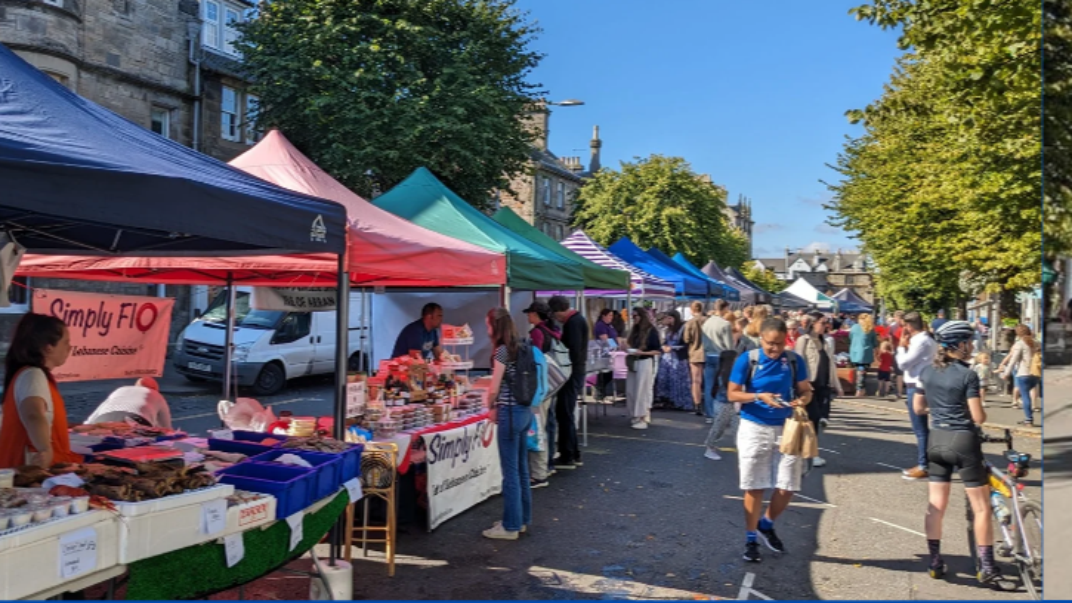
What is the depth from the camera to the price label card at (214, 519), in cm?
360.0
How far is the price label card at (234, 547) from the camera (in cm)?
373.9
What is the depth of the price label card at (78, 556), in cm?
301.8
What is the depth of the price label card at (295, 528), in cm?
420.7
